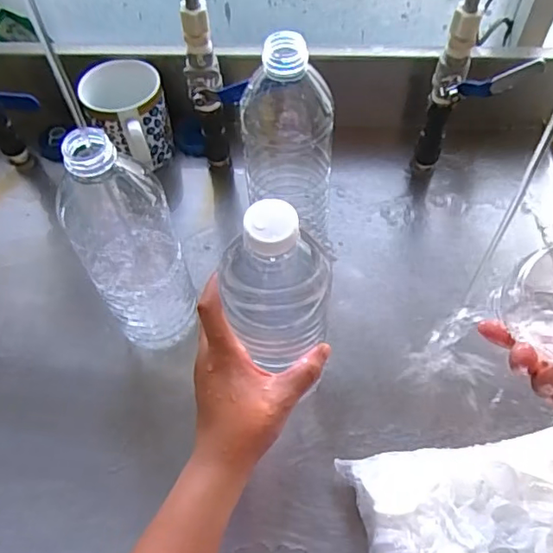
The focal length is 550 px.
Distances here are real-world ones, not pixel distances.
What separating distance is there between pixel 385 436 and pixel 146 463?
0.717 feet

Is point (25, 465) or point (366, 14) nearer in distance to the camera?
point (25, 465)

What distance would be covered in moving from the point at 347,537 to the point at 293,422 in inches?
4.14

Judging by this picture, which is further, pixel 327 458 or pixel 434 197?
pixel 434 197

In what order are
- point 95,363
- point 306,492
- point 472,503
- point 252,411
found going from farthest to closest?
1. point 95,363
2. point 306,492
3. point 472,503
4. point 252,411

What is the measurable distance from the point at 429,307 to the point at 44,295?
40.5 cm

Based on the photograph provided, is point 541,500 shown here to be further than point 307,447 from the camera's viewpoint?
No

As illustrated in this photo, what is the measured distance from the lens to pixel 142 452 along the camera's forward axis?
50.5cm

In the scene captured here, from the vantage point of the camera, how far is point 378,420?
1.672 ft

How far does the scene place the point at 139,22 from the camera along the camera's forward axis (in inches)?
27.13

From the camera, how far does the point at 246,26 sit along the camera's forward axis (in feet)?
2.259

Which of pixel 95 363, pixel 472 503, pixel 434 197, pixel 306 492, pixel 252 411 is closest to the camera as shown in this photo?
pixel 252 411

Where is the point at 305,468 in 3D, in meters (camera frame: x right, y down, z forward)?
(0.026, 0.171, 0.488)

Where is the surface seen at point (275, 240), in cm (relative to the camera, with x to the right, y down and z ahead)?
(-0.1, -2.0, 30.2)

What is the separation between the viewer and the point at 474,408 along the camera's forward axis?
0.504m

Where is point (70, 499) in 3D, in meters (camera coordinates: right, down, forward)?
(-0.180, 0.195, 0.480)

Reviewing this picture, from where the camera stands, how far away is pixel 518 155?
2.191 ft

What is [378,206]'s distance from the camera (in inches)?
24.67

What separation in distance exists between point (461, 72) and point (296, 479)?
0.412 metres

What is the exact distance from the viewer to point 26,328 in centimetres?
56.8

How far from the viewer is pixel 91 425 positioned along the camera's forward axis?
0.512 m

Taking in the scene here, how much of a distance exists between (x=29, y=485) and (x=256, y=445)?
0.238 metres

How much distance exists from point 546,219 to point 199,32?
0.420 meters
